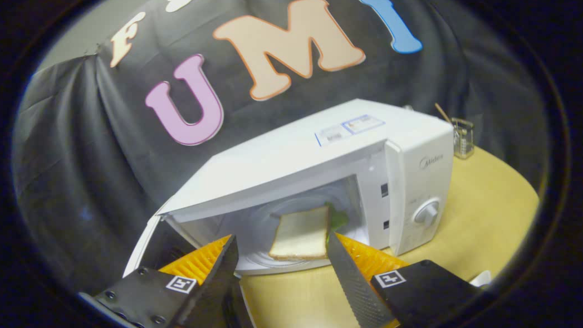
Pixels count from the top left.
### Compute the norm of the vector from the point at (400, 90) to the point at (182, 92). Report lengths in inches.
Around 27.0 inches.

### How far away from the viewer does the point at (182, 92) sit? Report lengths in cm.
Around 43.7 centimeters.

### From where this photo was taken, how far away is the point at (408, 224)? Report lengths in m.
Around 0.201 meters.

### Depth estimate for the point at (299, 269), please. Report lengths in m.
Around 0.293 meters.

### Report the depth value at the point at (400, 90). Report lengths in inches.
Around 17.4 inches.

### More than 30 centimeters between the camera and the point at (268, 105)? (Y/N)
Y.

